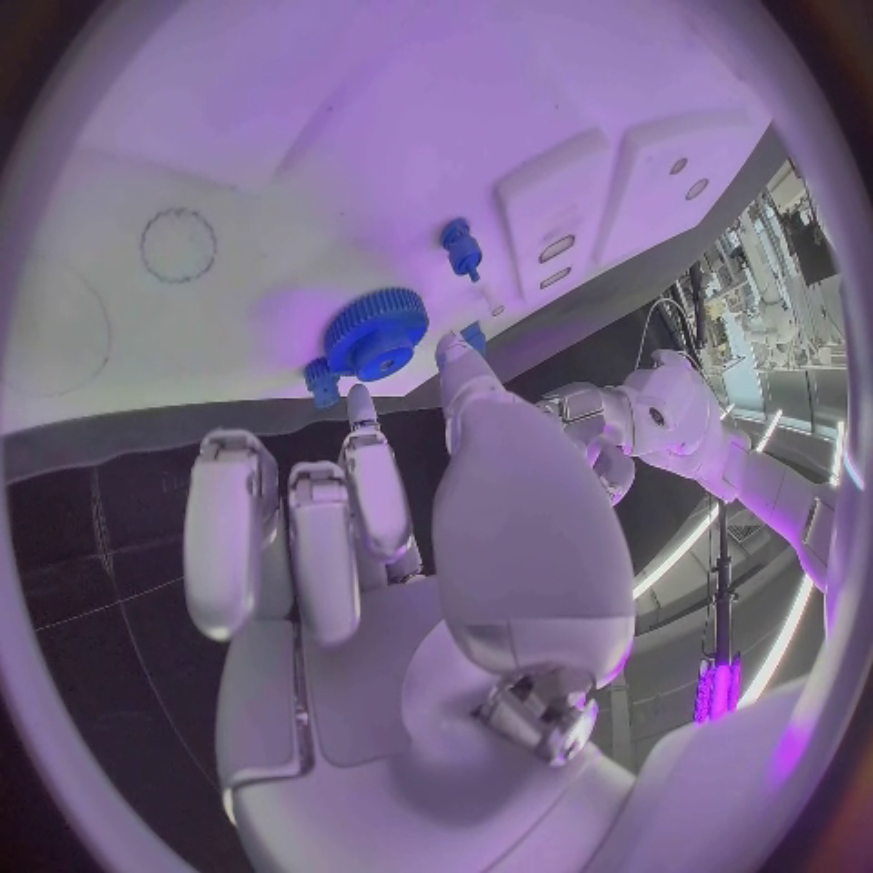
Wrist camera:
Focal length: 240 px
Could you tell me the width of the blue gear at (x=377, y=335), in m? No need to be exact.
0.05 meters.
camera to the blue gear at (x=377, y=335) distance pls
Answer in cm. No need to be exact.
11 centimeters.
